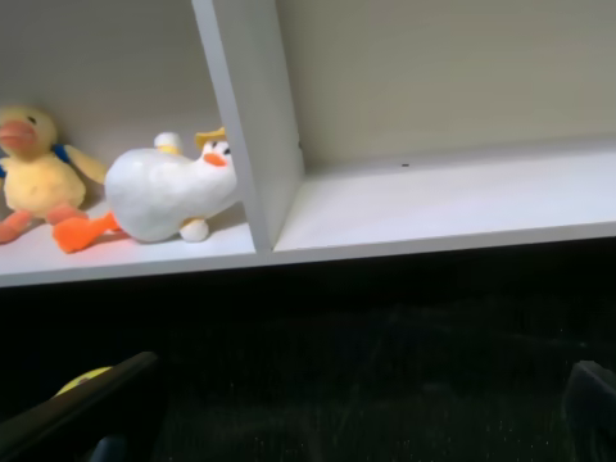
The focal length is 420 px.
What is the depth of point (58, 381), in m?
0.348
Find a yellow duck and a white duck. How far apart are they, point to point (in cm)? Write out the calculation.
Yellow duck: at (44, 190), depth: about 39.9 cm
White duck: at (170, 191), depth: about 31.8 cm
Offset across the image: about 15.9 cm
Depth offset = 39.9 - 31.8 = 8.1 cm
Total distance = sqrt(offset across the image^2 + depth offset^2) = sqrt(15.9^2 + 8.1^2) = 17.8 cm
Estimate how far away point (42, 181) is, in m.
0.399
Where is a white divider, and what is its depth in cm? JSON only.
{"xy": [238, 23], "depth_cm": 27.9}
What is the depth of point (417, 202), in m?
0.362
